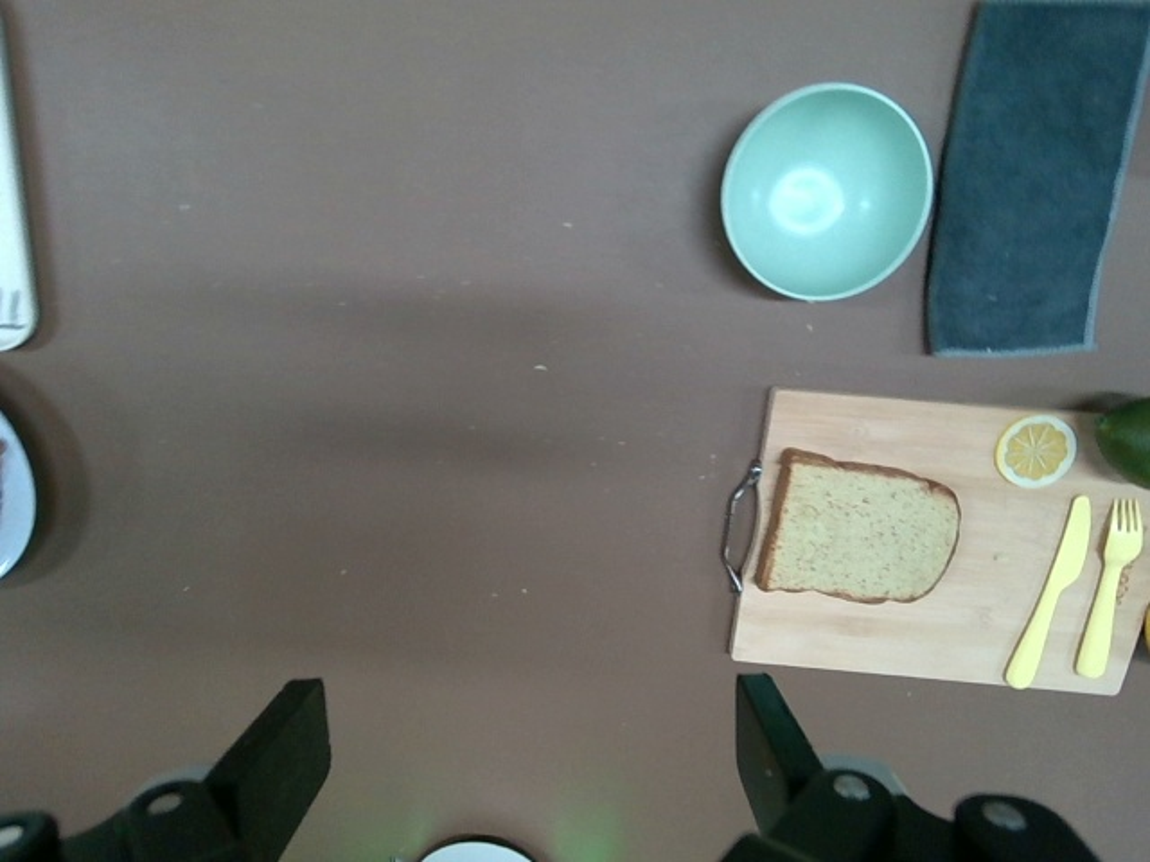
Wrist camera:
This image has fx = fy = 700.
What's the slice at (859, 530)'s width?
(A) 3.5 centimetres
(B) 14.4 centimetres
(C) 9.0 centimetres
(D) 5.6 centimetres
B
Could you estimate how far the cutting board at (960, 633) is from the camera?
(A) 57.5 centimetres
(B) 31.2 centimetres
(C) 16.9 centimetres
A
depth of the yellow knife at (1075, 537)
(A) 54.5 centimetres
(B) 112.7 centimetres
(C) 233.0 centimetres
A
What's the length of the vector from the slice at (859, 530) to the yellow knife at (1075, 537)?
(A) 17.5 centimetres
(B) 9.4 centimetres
A
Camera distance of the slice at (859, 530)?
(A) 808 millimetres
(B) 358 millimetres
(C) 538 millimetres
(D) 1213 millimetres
C
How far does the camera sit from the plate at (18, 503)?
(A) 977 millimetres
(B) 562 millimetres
B
